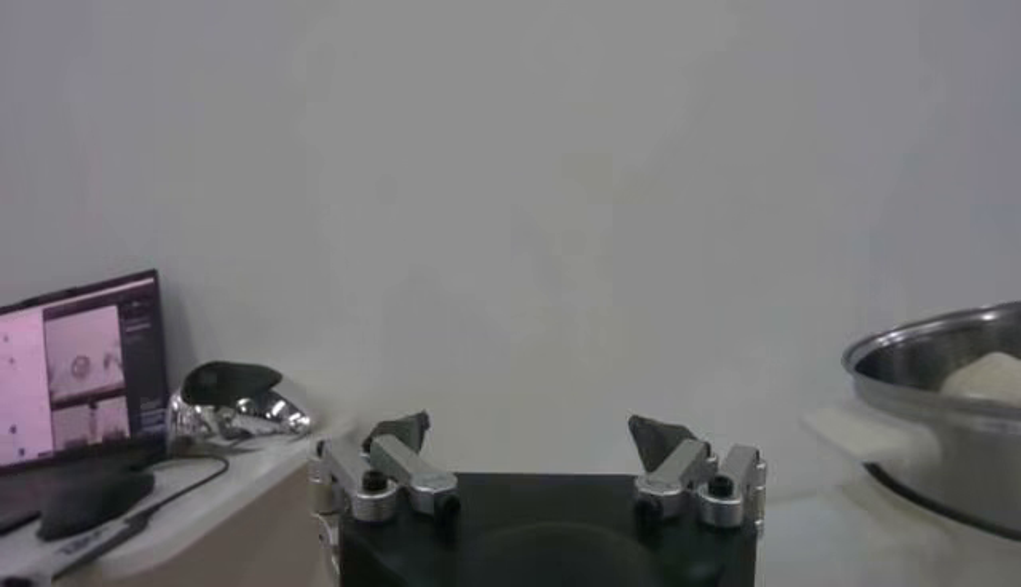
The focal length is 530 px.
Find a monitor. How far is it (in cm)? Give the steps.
Position in the image: (83, 366)
Edges: (72, 289), (86, 453)
Size in the image = sqrt((86 - 72)^2 + (453 - 289)^2) = 165 px
Physical size: about 25.8 cm
Depth = focal length * physical size / size in the image = 530 * 25.8 / 165 = 82.9 cm
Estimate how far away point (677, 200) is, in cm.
67.7
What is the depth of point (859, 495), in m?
0.371
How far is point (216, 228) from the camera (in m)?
0.797
